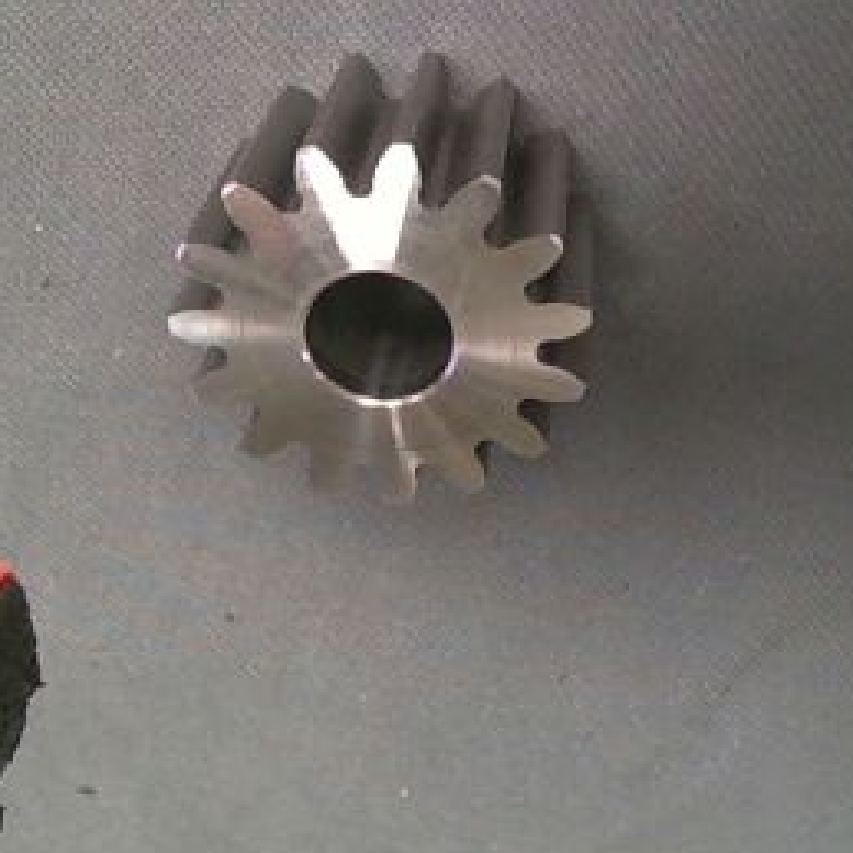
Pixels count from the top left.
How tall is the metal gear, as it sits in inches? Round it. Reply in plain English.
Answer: Its top is 1 inch up.
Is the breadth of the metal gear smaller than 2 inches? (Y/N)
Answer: Y
